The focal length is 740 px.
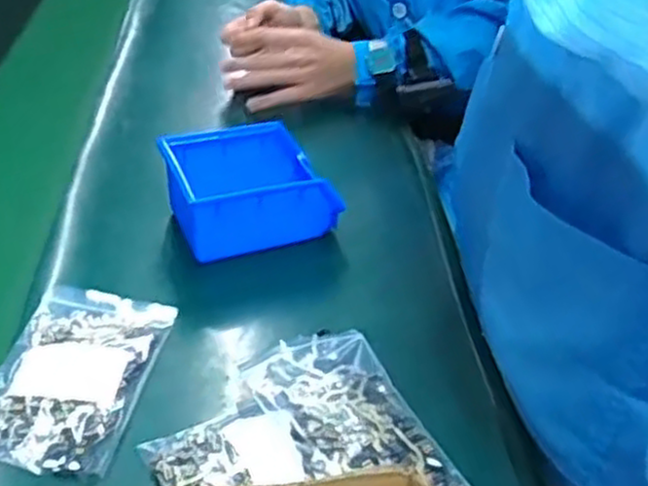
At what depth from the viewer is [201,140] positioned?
69.5 cm

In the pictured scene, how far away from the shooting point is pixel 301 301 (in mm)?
618

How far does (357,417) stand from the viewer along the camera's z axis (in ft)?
1.631

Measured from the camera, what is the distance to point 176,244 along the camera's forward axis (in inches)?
26.32

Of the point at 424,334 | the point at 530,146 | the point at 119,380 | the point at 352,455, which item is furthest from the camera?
the point at 424,334

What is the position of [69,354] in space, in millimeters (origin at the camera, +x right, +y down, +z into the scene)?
(-176, 76, 535)

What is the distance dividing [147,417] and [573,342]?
0.278m

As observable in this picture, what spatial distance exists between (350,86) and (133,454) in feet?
1.725

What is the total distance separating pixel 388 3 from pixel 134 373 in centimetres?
66.0

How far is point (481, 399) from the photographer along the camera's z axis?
1.768ft

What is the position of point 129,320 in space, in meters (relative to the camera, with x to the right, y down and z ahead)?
(-0.145, 0.057, 0.573)

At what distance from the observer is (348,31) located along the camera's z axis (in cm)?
109.6

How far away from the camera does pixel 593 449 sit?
43.5 cm

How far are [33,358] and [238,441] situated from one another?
161 millimetres

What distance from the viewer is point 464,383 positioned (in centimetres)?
54.8

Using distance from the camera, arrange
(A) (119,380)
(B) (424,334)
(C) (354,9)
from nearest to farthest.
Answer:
(A) (119,380), (B) (424,334), (C) (354,9)

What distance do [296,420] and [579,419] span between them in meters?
0.179

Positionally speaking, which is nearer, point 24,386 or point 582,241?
point 582,241

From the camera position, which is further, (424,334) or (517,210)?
(424,334)

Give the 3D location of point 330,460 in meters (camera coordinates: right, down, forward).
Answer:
(0.005, 0.134, 0.470)

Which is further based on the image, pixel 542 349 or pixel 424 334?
pixel 424 334

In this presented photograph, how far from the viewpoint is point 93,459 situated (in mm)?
477

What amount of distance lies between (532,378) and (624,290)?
10.5cm
